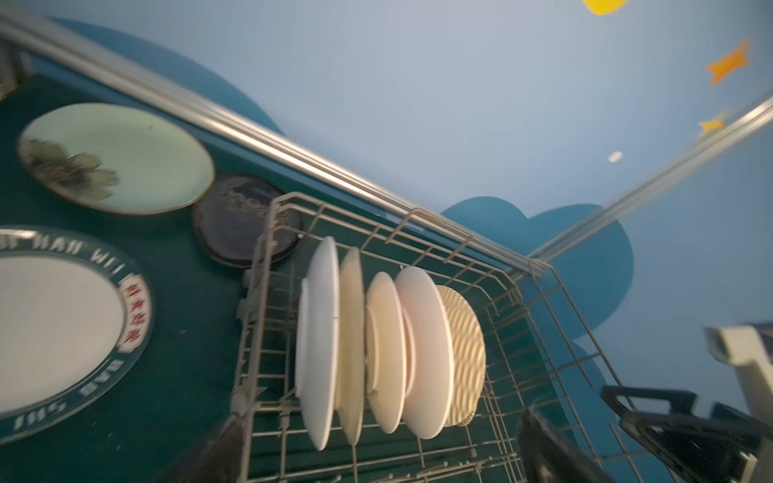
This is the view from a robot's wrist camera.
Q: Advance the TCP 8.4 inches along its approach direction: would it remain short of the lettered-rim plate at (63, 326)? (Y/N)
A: N
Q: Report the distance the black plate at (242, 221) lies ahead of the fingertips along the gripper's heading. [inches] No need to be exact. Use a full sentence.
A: The black plate at (242, 221) lies ahead of the gripper tips, along the gripper axis, by 14 inches.
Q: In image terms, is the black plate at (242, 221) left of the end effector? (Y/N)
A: Y
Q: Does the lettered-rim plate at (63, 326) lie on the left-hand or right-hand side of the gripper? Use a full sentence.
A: Relative to my fingers, the lettered-rim plate at (63, 326) is on my left.
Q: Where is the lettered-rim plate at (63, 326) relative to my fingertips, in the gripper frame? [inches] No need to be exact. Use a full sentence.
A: You'd move 13 inches to the left, 3 inches down and 6 inches forward.
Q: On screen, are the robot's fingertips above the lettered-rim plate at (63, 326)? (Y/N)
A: N.
